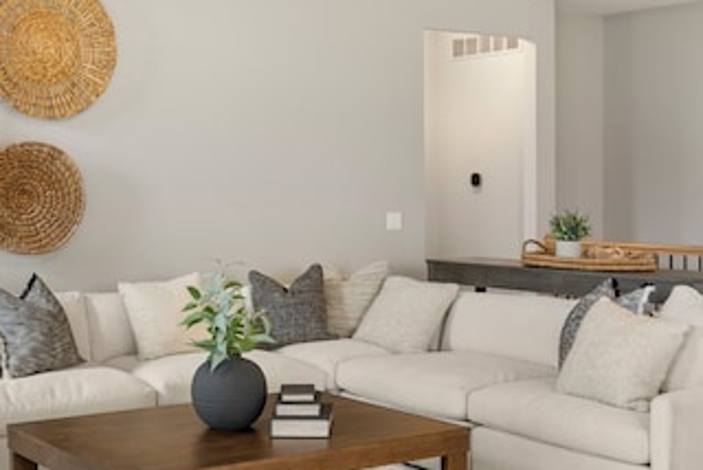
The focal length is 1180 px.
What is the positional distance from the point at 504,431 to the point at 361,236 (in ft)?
8.24

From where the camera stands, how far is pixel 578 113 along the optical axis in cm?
895

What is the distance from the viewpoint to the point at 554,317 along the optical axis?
5.58 metres

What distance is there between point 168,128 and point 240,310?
2.33m

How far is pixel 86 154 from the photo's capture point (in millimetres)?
5994

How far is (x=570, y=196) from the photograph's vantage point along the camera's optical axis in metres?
8.87

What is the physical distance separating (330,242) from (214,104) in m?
1.12

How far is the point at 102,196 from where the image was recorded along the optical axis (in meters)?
6.05

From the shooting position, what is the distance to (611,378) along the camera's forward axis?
4.54 meters

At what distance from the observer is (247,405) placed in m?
4.10

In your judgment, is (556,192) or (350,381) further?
(556,192)

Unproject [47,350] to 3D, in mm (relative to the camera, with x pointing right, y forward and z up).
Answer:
(-1307, 5042, -495)

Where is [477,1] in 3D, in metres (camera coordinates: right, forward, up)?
(0.80, 7.55, 1.49)

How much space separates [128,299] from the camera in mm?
5671

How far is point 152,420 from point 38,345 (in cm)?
98

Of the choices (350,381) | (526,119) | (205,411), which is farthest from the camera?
(526,119)

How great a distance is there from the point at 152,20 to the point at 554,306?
8.36 ft

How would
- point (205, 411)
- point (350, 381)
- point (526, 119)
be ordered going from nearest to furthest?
point (205, 411)
point (350, 381)
point (526, 119)

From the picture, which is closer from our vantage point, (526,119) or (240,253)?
(240,253)

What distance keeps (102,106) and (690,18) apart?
466 centimetres

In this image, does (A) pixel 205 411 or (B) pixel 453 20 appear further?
(B) pixel 453 20

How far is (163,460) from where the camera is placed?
3725 mm

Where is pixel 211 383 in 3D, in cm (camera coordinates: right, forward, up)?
(-48, 410, -51)
